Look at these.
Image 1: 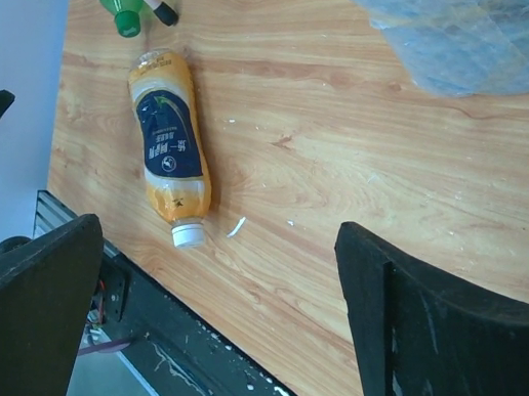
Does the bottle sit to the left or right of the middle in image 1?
Left

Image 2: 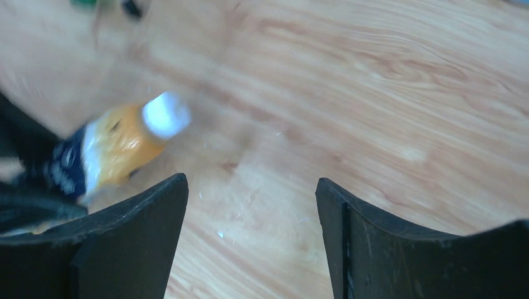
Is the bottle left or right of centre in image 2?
Left

